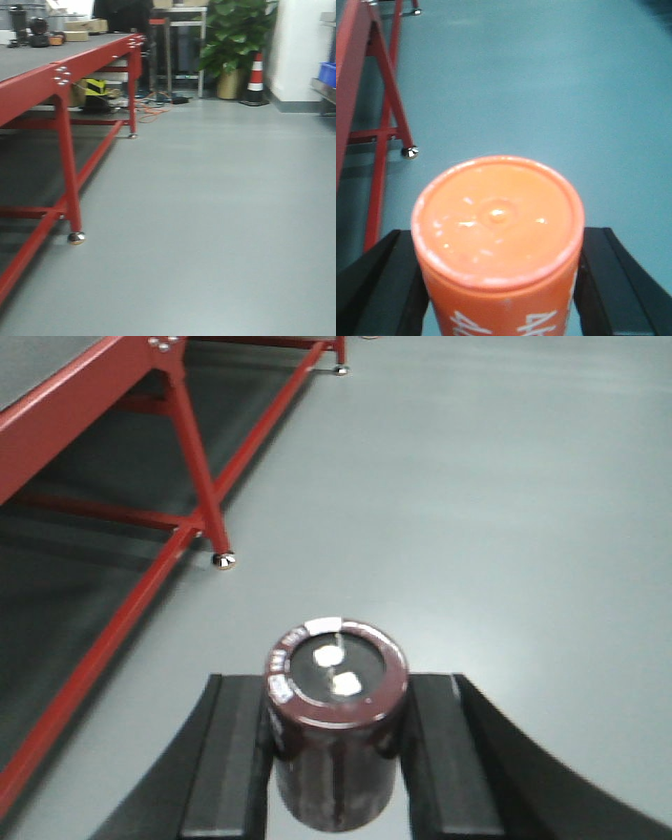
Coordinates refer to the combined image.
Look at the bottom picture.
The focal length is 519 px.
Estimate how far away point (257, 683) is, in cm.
12.0
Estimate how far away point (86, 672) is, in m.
1.220
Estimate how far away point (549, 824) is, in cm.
7.4
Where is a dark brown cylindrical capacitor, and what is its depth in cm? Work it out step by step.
Pixel: (337, 735)
Opposite edges: (269, 724), (400, 724)
Size in the image = 400 - 269 = 131 px
True size ~ 2.9 cm
Distance from the camera = focal length * true size / size in the image = 519 * 2.9 / 131 = 11.5 cm
